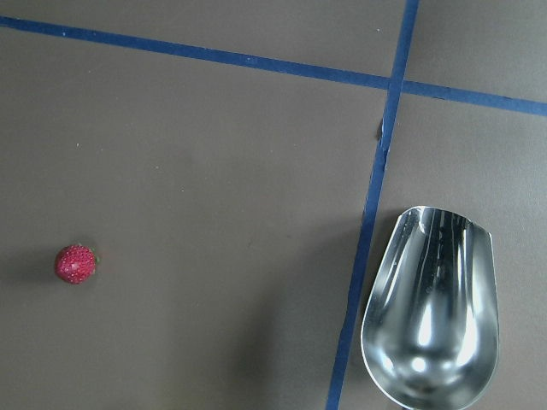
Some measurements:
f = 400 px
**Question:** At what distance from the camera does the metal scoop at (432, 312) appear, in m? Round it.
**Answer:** 0.30 meters from the camera.

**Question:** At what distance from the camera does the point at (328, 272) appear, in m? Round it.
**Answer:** 0.32 meters from the camera.

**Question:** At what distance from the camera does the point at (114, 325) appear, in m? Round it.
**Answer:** 0.34 meters from the camera.

